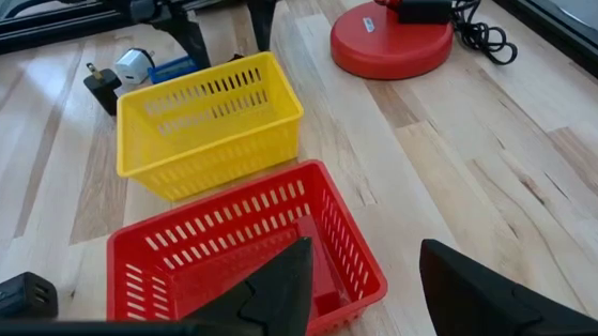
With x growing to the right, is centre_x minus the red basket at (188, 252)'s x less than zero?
No.
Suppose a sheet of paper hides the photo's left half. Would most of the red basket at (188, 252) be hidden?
Yes.
